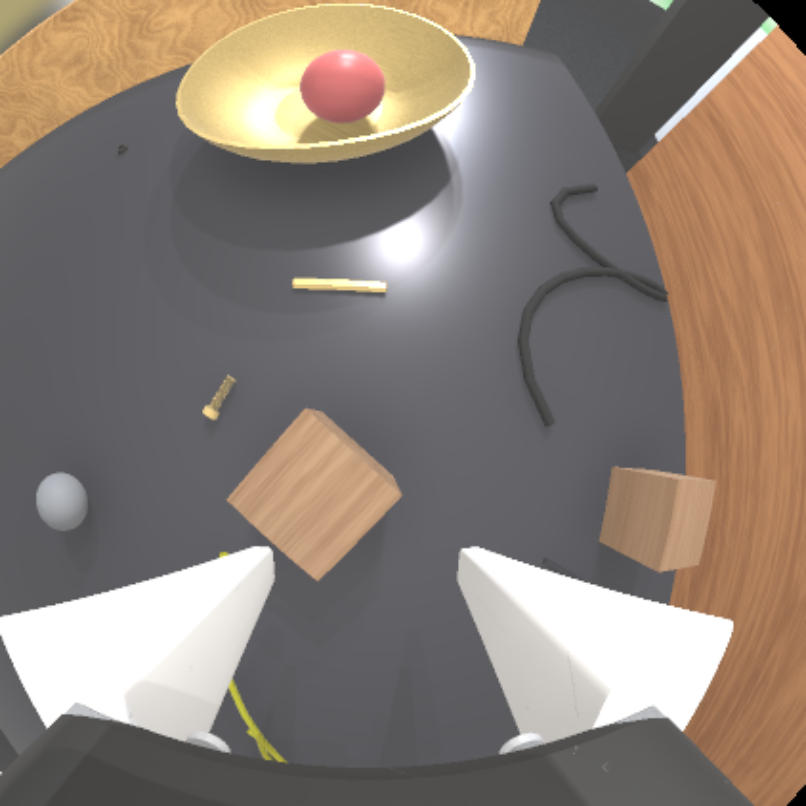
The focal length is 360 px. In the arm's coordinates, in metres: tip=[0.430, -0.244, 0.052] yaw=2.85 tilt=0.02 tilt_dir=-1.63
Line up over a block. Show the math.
Block: at (316, 493)
Spot straight below the gripper: (366, 511)
Gap right in the image ~ -0.021 m
Gap up in the image ~ 0.021 m
Image right, in the arm's axes = (cos(yaw), sin(yaw)) = (cos(2.85), sin(2.85)) = (-0.958, 0.287)
Image up, in the arm's axes = (-sin(yaw), cos(yaw)) = (-0.287, -0.958)
Move = gap right * image right + gap up * image up = -0.021 * (-0.958, 0.287) + 0.021 * (-0.287, -0.958) = (0.014, -0.026) m
New position = tip + move = (0.430, -0.244) + (0.014, -0.026) = (0.444, -0.270) m
Distance to move = sqrt(0.014**2 + (-0.026)**2) = 0.030 m
Lined up before the move (within 0.02 m)? 0.030 >= 0.02, so no
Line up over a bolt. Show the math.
Bolt: at (218, 400)
Spot straight below the gripper: (366, 511)
Gap right in the image ~ -0.084 m
Gap up in the image ~ 0.063 m
Image right, in the arm's axes = (cos(yaw), sin(yaw)) = (cos(2.85), sin(2.85)) = (-0.958, 0.287)
Image up, in the arm's axes = (-sin(yaw), cos(yaw)) = (-0.287, -0.958)
Move = gap right * image right + gap up * image up = -0.084 * (-0.958, 0.287) + 0.063 * (-0.287, -0.958) = (0.062, -0.084) m
New position = tip + move = (0.430, -0.244) + (0.062, -0.084) = (0.492, -0.328) m
Distance to move = sqrt(0.062**2 + (-0.084)**2) = 0.104 m
Lined up before the move (within 0.02 m)? 0.104 >= 0.02, so no
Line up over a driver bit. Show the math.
Driver bit: at (340, 285)
Spot straight below the gripper: (366, 511)
Gap right in the image ~ -0.015 m
Gap up in the image ~ 0.126 m
Image right, in the arm's axes = (cos(yaw), sin(yaw)) = (cos(2.85), sin(2.85)) = (-0.958, 0.287)
Image up, in the arm's axes = (-sin(yaw), cos(yaw)) = (-0.287, -0.958)
Move = gap right * image right + gap up * image up = -0.015 * (-0.958, 0.287) + 0.126 * (-0.287, -0.958) = (-0.022, -0.125) m
New position = tip + move = (0.430, -0.244) + (-0.022, -0.125) = (0.408, -0.369) m
Distance to move = sqrt((-0.022)**2 + (-0.125)**2) = 0.127 m
Lined up before the move (within 0.02 m)? 0.127 >= 0.02, so no
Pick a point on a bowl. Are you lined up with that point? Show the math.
Bowl: at (274, 60)
Spot straight below the gripper: (366, 511)
Gap right in the image ~ -0.074 m
Gap up in the image ~ 0.342 m
Image right, in the arm's axes = (cos(yaw), sin(yaw)) = (cos(2.85), sin(2.85)) = (-0.958, 0.287)
Image up, in the arm's axes = (-sin(yaw), cos(yaw)) = (-0.287, -0.958)
Move = gap right * image right + gap up * image up = -0.074 * (-0.958, 0.287) + 0.342 * (-0.287, -0.958) = (-0.027, -0.349) m
New position = tip + move = (0.430, -0.244) + (-0.027, -0.349) = (0.403, -0.593) m
Distance to move = sqrt((-0.027)**2 + (-0.349)**2) = 0.350 m
Lined up (within 0.02 m)? 0.350 >= 0.02, so no
